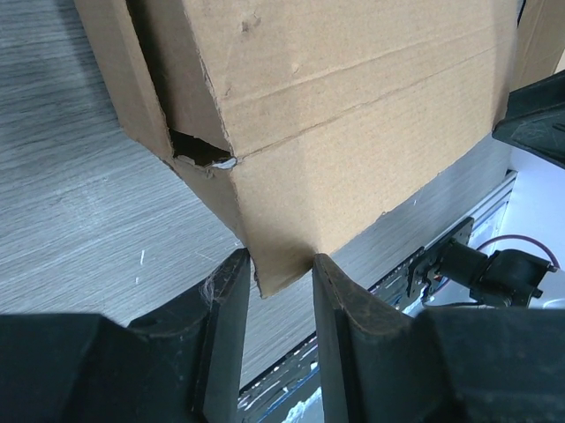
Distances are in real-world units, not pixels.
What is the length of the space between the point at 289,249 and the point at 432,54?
4.63 inches

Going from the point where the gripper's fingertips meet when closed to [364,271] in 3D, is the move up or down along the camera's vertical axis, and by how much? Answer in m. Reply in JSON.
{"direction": "down", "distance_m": 0.057}

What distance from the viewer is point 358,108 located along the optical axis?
0.14 m

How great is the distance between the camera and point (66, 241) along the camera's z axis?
0.615 ft

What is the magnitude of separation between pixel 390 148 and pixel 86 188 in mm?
158

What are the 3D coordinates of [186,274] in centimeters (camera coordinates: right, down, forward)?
(-7.0, 4.5, 25.1)

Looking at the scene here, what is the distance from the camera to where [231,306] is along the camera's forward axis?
0.280ft

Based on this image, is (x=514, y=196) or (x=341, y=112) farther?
(x=514, y=196)

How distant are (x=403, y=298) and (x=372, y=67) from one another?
0.48 m

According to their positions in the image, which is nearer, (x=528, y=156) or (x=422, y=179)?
(x=422, y=179)

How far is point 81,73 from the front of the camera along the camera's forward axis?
0.16 meters

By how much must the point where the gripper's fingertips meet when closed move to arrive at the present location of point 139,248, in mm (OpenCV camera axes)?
(-88, 5, 69)

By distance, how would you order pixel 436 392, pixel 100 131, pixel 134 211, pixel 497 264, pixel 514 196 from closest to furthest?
pixel 436 392 < pixel 100 131 < pixel 134 211 < pixel 497 264 < pixel 514 196

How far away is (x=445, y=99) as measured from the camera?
185mm

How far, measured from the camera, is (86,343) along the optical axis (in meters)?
0.03

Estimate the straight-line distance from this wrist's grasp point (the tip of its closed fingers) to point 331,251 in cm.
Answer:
2.4

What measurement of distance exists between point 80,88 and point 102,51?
0.03 m

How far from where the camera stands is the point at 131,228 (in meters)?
0.21

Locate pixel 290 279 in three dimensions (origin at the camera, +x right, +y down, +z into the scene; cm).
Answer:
(0.3, 2.7, 14.1)

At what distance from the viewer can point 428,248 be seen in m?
0.55

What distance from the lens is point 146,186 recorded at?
0.21 meters

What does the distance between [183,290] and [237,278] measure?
0.531 feet

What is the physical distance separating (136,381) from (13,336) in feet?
0.04

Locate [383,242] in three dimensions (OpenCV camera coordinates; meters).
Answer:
(0.128, 0.038, 0.440)

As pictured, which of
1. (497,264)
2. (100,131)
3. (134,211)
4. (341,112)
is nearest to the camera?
(341,112)

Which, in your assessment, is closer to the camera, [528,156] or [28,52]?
[28,52]

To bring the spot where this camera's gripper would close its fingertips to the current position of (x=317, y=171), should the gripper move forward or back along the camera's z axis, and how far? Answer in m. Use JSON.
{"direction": "back", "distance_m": 0.020}
